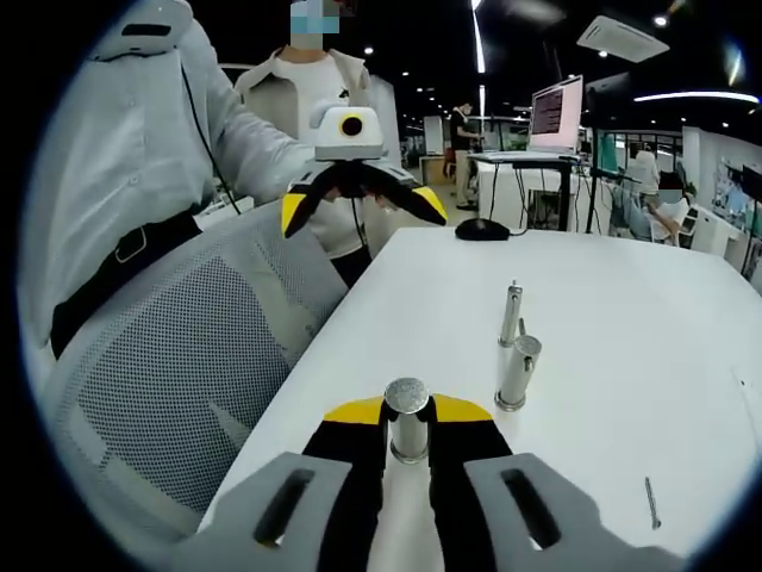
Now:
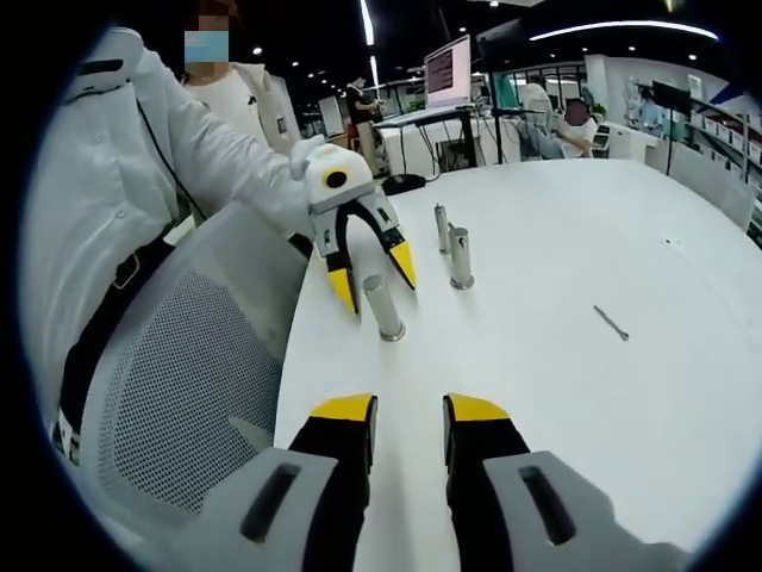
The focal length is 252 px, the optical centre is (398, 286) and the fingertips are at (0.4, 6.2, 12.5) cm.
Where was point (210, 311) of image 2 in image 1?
[223, 304]
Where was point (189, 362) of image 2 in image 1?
[185, 347]
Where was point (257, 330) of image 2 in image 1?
[275, 330]
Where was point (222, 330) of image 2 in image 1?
[234, 323]
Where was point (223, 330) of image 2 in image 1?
[235, 323]
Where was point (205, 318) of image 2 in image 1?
[215, 309]
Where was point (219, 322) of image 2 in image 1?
[234, 314]
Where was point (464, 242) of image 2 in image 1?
[531, 363]
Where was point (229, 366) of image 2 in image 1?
[229, 358]
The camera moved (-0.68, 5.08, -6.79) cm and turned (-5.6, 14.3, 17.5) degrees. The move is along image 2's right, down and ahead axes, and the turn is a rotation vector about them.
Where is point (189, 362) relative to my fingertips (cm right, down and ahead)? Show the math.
Same point in image 1: (185, 347)
Lens distortion: too large to triangulate
Estimated depth ~ 17.3 cm
Right of the camera ~ -20.3 cm
Down from the camera ~ 7.5 cm
From the fingertips = (right, down, depth) - fingertips = (-20.3, 7.5, 17.3) - (0.4, 6.2, 12.5) = (-20.7, 1.3, 4.8) cm
Is that point where the fingertips would close? no
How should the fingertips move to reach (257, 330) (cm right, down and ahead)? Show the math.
Same point in image 1: (275, 330)
Lens distortion: too large to triangulate
Estimated depth ~ 26.7 cm
Right of the camera ~ -17.0 cm
Down from the camera ~ 5.4 cm
From the fingertips = (right, down, depth) - fingertips = (-17.0, 5.4, 26.7) - (0.4, 6.2, 12.5) = (-17.4, -0.8, 14.2) cm
Is that point where the fingertips would close? no
